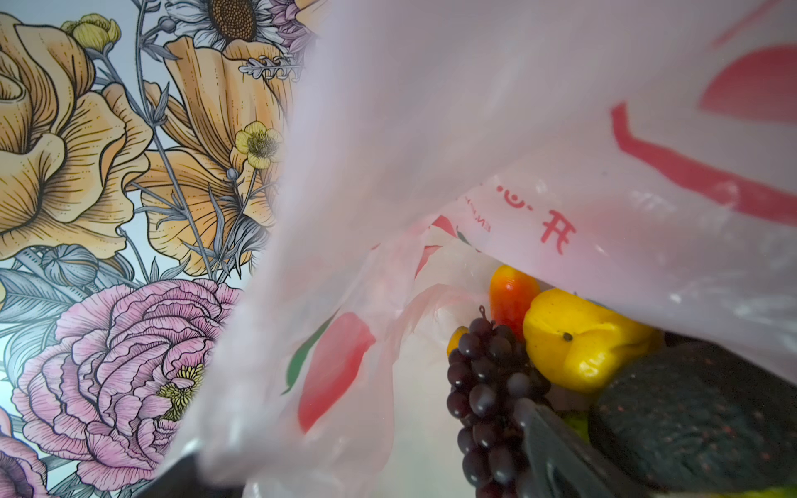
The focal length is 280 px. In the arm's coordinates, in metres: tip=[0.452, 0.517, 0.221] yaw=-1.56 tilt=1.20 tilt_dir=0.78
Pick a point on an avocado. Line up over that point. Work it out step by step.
Avocado: pixel (693, 419)
Spot straight below the gripper: (603, 390)
Gap right in the image: about 0.040 m
Gap up in the image: about -0.004 m
Image right, in the arm's axes = (cos(yaw), sin(yaw)) = (cos(-1.56), sin(-1.56)) = (0.011, -1.000)
Image up, in the arm's axes = (-sin(yaw), cos(yaw)) = (1.000, 0.011)
Move = gap right * image right + gap up * image up = 0.040 * (0.011, -1.000) + (-0.004) * (1.000, 0.011) = (-0.004, -0.040) m
Target = tip + move = (0.452, 0.517) + (-0.004, -0.040) = (0.448, 0.477) m
Distance to move = sqrt((-0.004)^2 + (-0.040)^2) = 0.040 m
Already lined up (within 0.02 m)? 0.040 >= 0.02, so no
